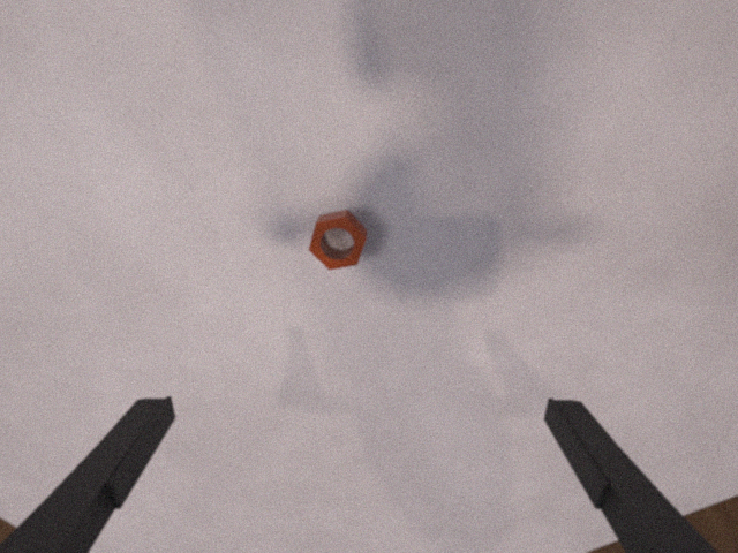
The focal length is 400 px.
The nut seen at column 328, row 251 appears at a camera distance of 0.206 m.
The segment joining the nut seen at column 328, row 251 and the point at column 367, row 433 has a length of 0.133 m.
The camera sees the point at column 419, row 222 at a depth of 0.206 m.
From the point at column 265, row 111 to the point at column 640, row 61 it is 0.166 m.
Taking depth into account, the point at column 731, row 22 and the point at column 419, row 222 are 0.152 m apart.
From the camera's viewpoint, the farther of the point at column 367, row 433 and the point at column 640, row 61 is the point at column 367, row 433.
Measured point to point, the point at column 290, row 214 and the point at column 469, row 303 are 0.109 m apart.
